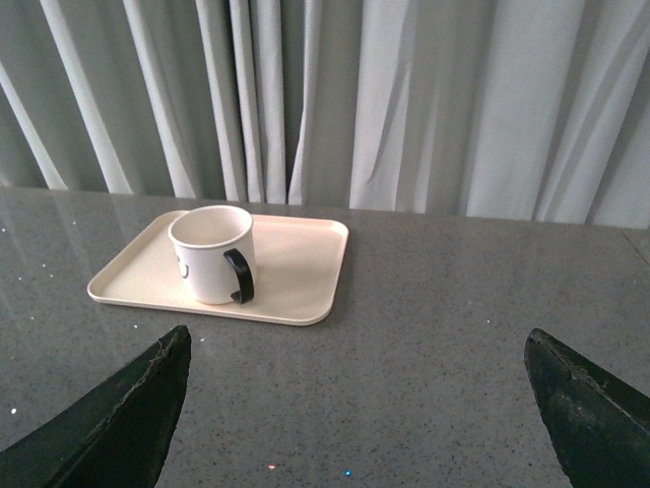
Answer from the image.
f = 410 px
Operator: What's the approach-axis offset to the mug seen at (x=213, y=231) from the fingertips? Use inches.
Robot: 14.9
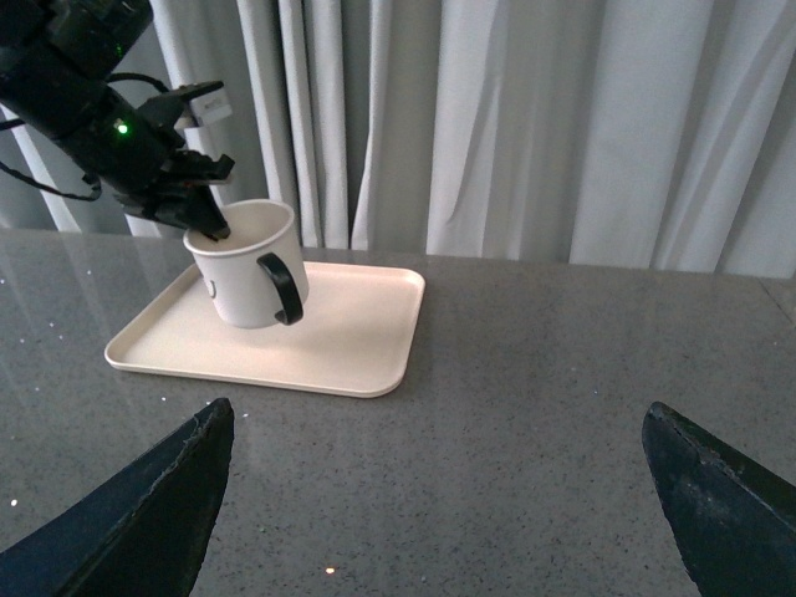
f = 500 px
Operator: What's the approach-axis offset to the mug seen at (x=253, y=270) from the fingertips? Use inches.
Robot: 11.7
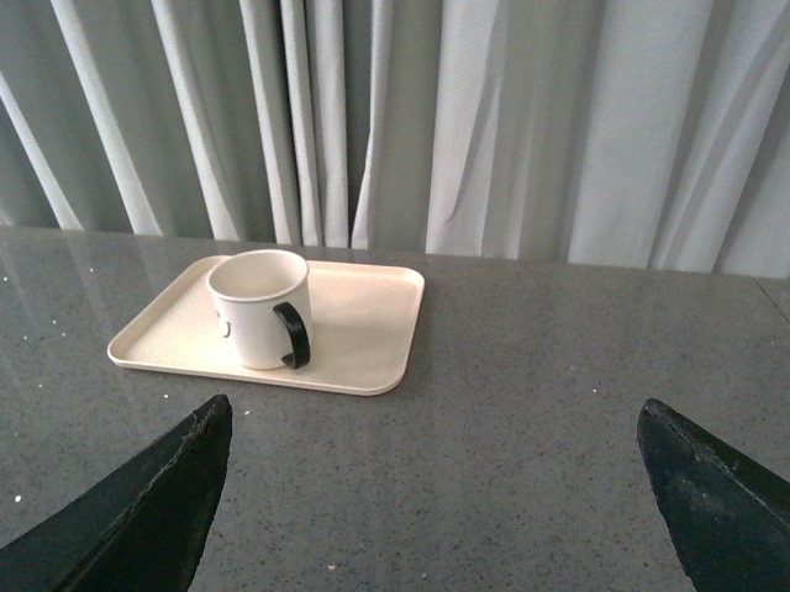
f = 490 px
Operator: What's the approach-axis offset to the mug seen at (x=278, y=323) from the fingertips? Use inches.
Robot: 11.6
